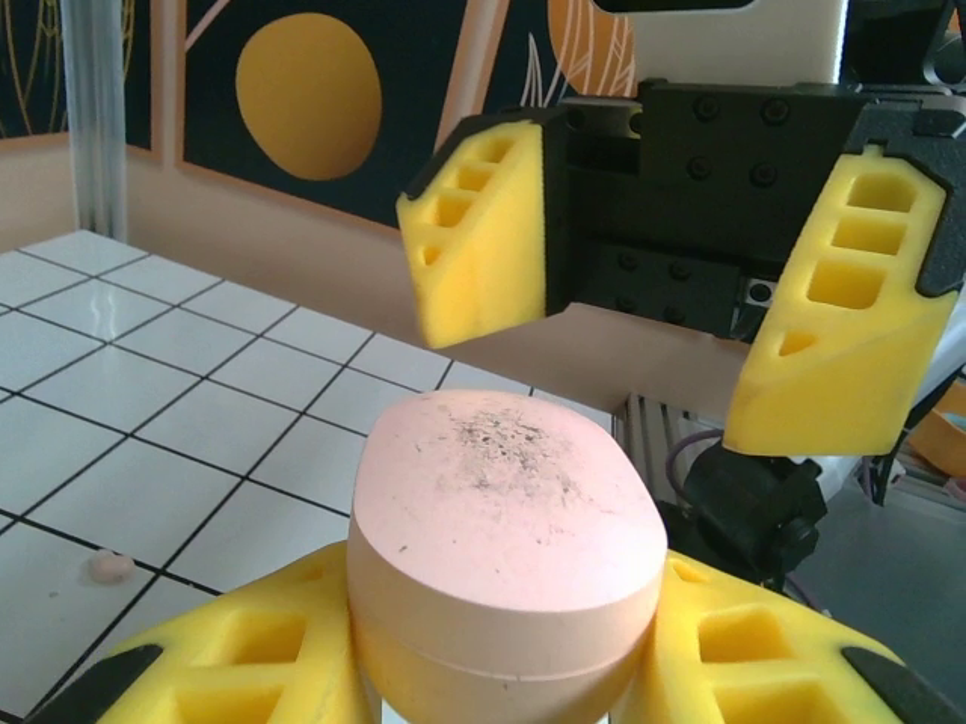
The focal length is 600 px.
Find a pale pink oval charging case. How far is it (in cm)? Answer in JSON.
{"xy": [507, 543], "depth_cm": 6.4}
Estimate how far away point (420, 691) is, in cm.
6.4
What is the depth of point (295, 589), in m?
0.07
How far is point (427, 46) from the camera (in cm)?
63.9
